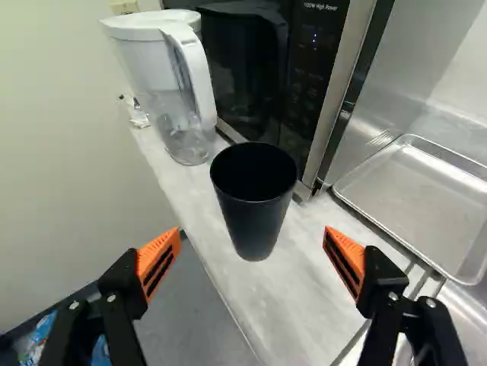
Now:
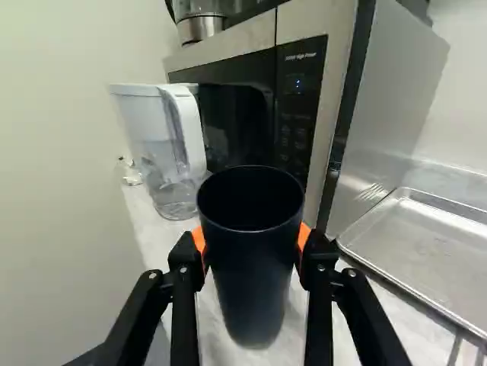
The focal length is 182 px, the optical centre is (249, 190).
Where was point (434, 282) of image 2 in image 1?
[406, 222]
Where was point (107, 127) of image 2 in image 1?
[100, 61]
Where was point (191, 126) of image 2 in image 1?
[200, 78]
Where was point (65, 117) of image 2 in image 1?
[54, 52]
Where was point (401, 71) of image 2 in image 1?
[429, 18]
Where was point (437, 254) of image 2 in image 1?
[418, 199]
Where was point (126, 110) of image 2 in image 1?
[129, 56]
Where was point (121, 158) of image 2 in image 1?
[121, 96]
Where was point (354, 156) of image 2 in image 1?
[360, 115]
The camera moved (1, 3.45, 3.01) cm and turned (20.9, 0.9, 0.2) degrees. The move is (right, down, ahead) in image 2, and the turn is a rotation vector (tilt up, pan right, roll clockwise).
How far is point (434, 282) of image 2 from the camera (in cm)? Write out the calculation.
In image 1: (406, 222)
Lens distortion: too large to triangulate
Depth ≈ 25.5 cm
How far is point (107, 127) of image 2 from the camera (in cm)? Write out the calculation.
In image 1: (100, 61)
Lens distortion: too large to triangulate
Depth ≈ 55.9 cm
